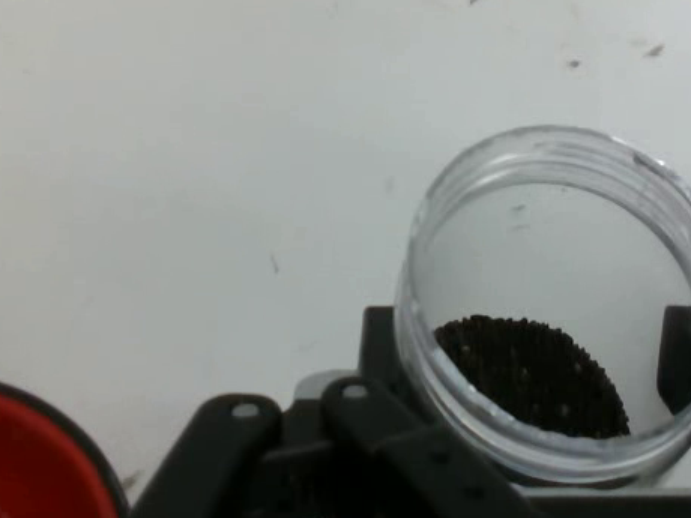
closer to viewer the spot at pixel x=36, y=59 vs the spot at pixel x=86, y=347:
the spot at pixel x=86, y=347
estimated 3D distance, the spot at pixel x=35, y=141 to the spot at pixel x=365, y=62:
6.7 inches
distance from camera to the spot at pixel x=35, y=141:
17.5 inches
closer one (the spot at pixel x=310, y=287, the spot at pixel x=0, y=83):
the spot at pixel x=310, y=287
